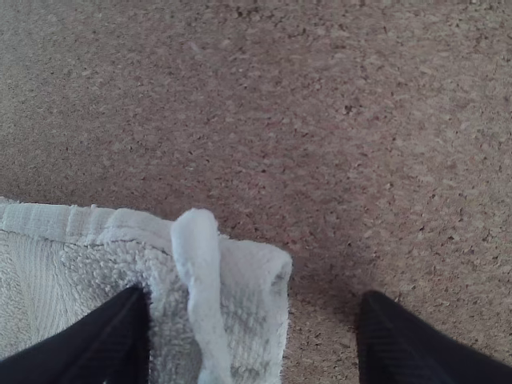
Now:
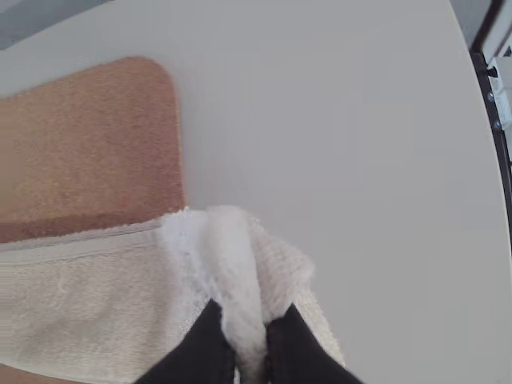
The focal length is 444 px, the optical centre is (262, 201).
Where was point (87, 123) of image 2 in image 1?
out of view
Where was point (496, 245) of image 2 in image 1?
out of view
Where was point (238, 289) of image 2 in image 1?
moved
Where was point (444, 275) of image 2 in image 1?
out of view
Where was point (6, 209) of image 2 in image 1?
out of view
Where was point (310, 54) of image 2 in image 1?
out of view
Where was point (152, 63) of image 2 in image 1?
out of view
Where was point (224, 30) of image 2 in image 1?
out of view
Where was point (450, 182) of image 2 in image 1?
out of view
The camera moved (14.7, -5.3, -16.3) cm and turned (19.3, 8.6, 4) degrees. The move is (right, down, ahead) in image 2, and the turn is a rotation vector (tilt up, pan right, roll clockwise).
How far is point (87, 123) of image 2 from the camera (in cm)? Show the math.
Same point in image 1: out of view, so can't triangulate
Estimated depth ~ 27.1 cm
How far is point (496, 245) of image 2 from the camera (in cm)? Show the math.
Same point in image 1: out of view, so can't triangulate
Estimated depth ~ 21.9 cm
